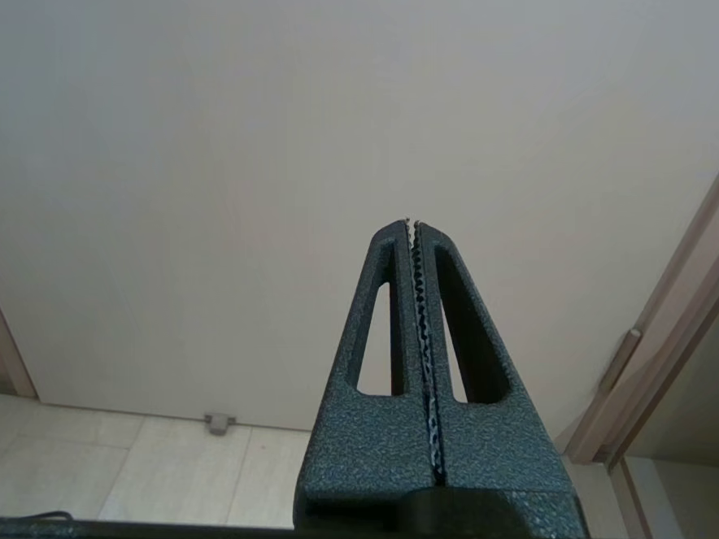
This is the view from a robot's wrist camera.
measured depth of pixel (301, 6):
47.4 cm
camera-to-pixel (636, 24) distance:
45.7 cm
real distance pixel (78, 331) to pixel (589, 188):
73.8 cm
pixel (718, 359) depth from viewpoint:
66.2 cm
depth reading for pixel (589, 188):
56.2 cm
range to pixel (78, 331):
77.4 cm
